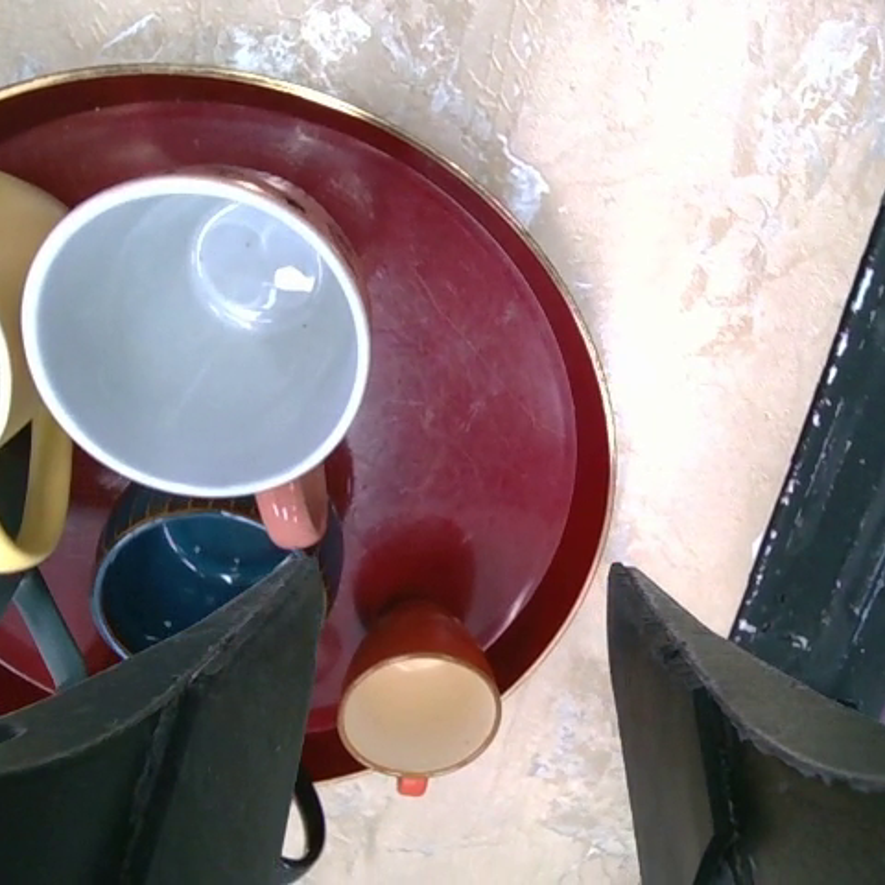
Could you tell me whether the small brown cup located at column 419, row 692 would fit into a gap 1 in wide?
no

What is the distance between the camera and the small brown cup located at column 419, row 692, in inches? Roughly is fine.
approx. 12 in

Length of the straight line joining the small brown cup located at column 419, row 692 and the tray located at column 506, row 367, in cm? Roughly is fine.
approx. 13 cm

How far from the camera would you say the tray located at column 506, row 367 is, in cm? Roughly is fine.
approx. 31 cm

